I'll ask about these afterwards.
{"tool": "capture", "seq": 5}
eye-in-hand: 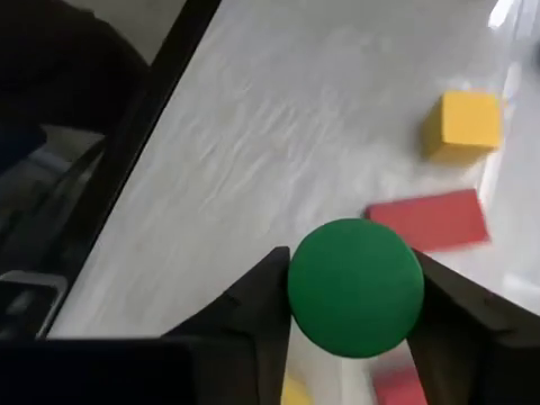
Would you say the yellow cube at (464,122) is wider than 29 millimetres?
Yep.
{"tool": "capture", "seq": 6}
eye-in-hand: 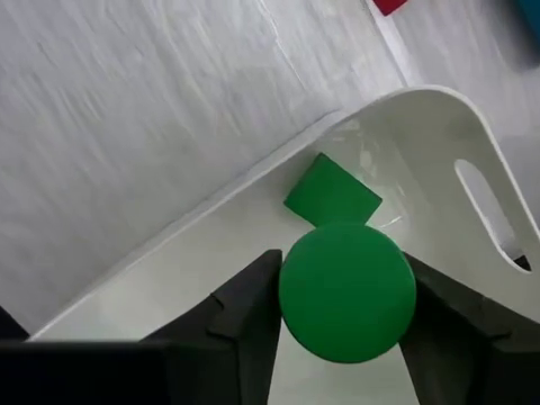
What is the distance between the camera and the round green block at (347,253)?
~80 millimetres.
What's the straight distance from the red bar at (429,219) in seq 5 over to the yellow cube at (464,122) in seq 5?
~54 millimetres.
